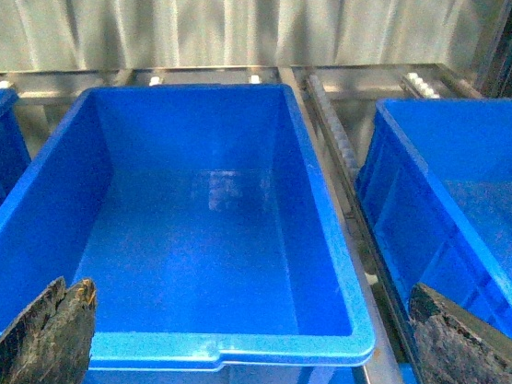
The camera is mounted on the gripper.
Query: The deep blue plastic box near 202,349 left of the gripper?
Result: Yes.
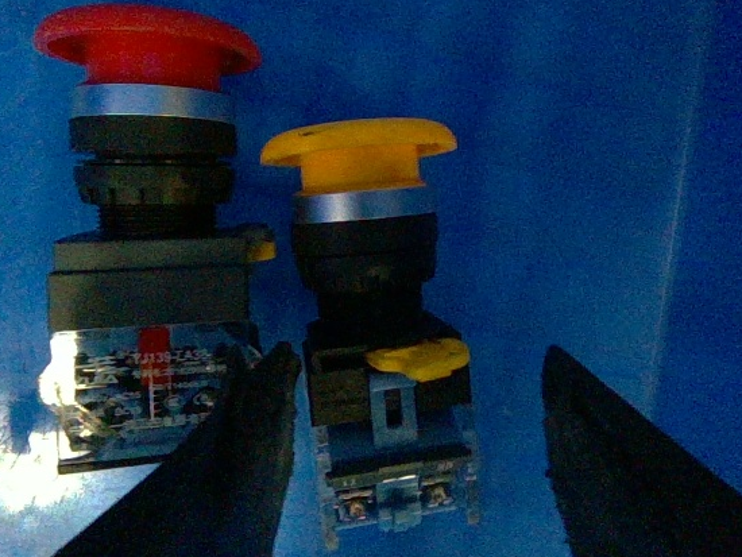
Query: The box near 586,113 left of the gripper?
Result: No.
